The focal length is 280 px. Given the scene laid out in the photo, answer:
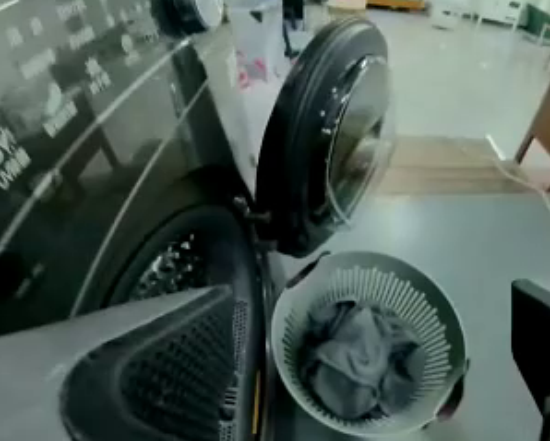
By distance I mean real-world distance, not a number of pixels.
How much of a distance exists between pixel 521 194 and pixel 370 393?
1.014 m

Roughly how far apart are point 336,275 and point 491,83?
114.32 inches

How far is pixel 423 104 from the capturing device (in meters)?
1.881

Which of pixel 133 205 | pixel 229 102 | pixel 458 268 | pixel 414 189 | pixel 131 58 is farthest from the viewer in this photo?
pixel 414 189

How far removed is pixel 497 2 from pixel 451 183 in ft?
18.375

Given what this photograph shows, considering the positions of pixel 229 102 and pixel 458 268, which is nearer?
pixel 229 102

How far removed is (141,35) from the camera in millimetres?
137

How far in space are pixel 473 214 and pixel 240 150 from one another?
0.932 meters

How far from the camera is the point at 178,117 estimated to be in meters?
0.192

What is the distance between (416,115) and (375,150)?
1615 millimetres

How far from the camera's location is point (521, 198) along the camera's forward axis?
2.814ft

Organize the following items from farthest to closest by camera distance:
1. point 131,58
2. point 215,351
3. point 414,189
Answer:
point 414,189
point 131,58
point 215,351

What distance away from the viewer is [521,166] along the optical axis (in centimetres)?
108.6

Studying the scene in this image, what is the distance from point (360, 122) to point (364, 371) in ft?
1.577

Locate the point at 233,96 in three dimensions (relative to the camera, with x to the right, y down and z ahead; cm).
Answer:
(-5.0, -13.0, 29.2)

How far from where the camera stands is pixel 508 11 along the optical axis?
314.8 cm

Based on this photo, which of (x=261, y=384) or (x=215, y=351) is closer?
(x=215, y=351)

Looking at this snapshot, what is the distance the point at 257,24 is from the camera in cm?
120.0

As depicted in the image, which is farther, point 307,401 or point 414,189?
point 414,189

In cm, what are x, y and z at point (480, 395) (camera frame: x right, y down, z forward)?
(45.3, 47.2, 53.9)

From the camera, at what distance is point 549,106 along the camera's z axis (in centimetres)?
78.1

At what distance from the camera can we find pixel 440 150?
4.279 ft

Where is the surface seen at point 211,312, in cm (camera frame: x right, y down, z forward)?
(-1.8, 2.5, 8.1)
